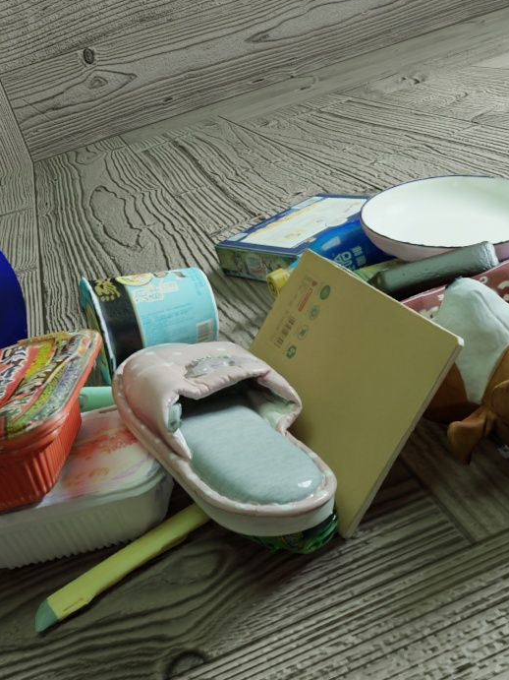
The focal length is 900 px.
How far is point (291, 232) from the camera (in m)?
1.08
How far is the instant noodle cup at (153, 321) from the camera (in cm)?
91.7
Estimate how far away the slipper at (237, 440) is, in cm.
62.6
